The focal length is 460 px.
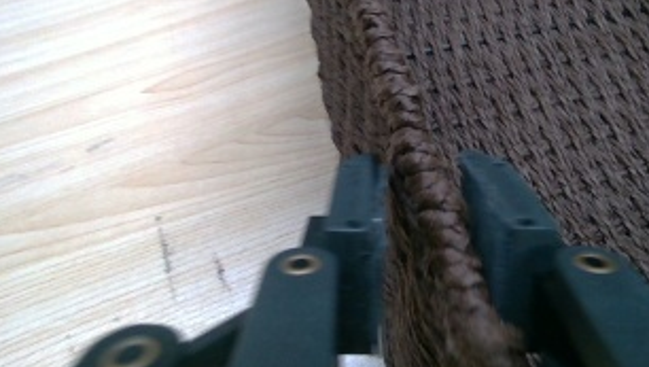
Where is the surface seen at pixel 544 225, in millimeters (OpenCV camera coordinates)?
(37, 7, 75)

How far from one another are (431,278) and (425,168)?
0.022 meters

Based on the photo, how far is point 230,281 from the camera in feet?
0.679

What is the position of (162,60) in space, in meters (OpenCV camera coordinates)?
(-0.093, -0.072, 0.276)

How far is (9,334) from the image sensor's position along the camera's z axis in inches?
8.07

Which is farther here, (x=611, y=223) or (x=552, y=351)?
(x=611, y=223)

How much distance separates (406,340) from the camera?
0.121 metres

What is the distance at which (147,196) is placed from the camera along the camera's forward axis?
0.760ft

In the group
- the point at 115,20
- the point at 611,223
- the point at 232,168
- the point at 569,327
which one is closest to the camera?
the point at 569,327

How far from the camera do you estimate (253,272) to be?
0.208 metres

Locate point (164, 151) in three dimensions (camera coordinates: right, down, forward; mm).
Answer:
(-81, -16, 243)

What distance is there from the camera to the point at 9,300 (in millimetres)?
213

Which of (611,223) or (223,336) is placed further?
(611,223)

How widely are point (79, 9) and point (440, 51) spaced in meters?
0.228

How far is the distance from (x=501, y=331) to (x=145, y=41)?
27.4cm

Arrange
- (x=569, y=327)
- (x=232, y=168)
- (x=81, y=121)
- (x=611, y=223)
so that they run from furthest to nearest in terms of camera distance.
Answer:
1. (x=81, y=121)
2. (x=232, y=168)
3. (x=611, y=223)
4. (x=569, y=327)

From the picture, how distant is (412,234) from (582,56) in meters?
0.210

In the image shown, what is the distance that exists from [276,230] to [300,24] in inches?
5.38

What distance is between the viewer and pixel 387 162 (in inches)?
4.37

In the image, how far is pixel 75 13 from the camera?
0.302 metres

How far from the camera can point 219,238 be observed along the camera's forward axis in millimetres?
217

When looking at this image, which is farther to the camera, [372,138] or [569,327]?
[372,138]

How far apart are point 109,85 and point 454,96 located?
19.1 centimetres
